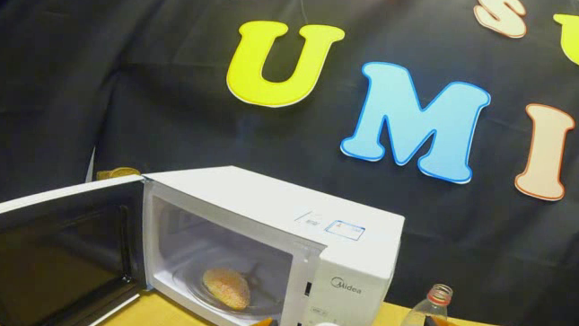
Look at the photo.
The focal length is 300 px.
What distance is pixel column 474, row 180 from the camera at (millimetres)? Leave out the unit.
630
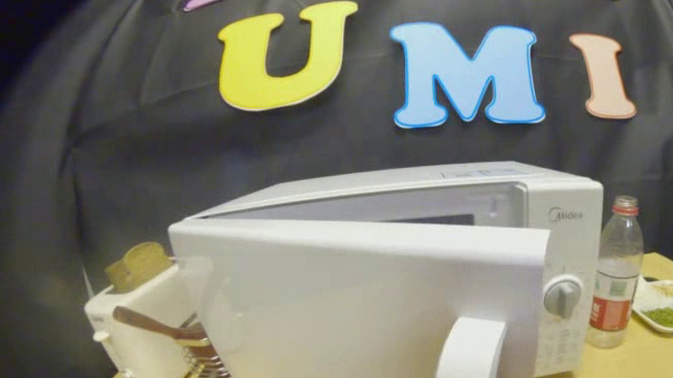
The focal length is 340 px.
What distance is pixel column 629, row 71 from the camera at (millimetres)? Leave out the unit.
627
